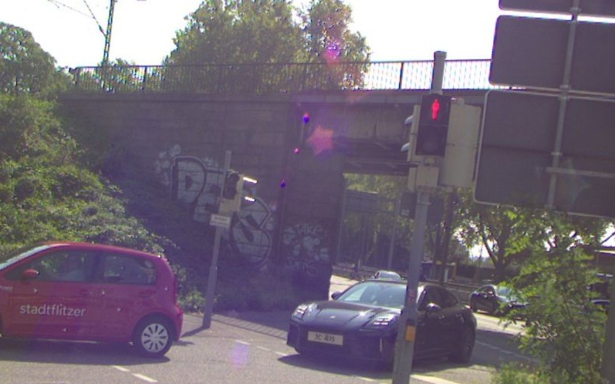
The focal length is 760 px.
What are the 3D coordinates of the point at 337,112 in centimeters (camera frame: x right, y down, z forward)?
(93, -243, 2505)

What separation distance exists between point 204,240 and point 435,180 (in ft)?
60.9

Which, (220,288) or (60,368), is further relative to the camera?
(220,288)

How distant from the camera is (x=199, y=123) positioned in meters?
26.1

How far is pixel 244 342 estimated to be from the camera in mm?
14056

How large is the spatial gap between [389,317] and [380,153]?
14.3 meters

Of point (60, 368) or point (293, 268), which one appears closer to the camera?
point (60, 368)

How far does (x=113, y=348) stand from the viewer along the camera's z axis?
1110cm

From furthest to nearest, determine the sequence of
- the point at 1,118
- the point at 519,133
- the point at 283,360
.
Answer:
1. the point at 1,118
2. the point at 283,360
3. the point at 519,133

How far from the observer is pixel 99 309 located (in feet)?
32.9

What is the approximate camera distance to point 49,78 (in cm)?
6565

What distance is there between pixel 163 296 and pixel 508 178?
5023 millimetres

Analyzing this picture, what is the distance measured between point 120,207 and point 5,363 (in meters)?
13.1

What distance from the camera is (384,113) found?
80.0 feet

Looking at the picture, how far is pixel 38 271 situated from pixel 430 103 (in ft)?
18.1

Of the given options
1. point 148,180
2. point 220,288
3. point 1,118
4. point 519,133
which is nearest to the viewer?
point 519,133

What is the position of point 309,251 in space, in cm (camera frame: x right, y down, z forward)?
(6, 183, 2407)

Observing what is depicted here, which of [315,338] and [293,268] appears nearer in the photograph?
[315,338]

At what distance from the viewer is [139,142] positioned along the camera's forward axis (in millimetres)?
27076

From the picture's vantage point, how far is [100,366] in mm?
9325

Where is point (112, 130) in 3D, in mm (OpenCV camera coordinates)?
(-7179, -2143, 27695)

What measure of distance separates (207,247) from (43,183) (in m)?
5.55

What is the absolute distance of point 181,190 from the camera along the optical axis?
2605 centimetres
